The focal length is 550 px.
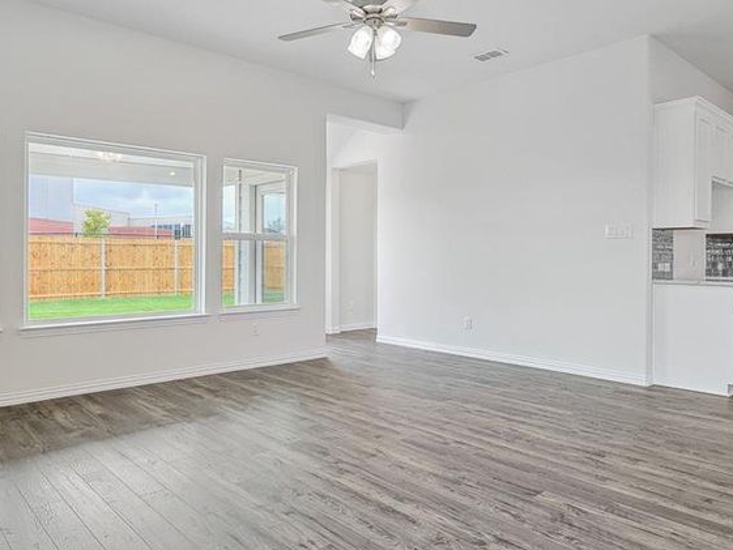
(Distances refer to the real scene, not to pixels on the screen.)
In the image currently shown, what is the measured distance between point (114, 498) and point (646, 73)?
201 inches

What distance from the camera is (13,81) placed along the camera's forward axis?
3.91 metres

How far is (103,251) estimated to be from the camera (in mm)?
4643

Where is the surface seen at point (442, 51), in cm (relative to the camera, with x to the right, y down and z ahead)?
(70, -211, 512)

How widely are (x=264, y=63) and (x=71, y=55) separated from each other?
183cm

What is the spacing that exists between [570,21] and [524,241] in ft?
7.08

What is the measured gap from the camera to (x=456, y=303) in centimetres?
639

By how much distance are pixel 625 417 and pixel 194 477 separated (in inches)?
117

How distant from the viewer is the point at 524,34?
4.76 m

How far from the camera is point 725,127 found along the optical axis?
5.31 metres

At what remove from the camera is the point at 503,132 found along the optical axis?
594 centimetres

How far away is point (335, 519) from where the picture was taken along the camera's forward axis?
7.88 ft

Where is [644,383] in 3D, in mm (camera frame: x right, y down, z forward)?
(2418, 941, 4959)

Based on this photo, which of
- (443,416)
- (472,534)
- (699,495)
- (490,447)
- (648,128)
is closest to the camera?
(472,534)

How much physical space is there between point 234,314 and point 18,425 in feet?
7.11

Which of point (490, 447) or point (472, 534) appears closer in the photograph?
point (472, 534)

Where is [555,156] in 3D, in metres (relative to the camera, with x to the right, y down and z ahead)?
(1.88, -1.19, 5.53)

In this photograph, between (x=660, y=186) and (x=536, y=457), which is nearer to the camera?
(x=536, y=457)

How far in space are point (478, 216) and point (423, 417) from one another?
293 centimetres

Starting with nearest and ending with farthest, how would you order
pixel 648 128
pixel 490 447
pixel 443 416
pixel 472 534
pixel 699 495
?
pixel 472 534
pixel 699 495
pixel 490 447
pixel 443 416
pixel 648 128

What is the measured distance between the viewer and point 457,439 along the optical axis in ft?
11.4

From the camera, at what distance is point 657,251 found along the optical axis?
5.15m

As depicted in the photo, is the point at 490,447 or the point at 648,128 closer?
the point at 490,447
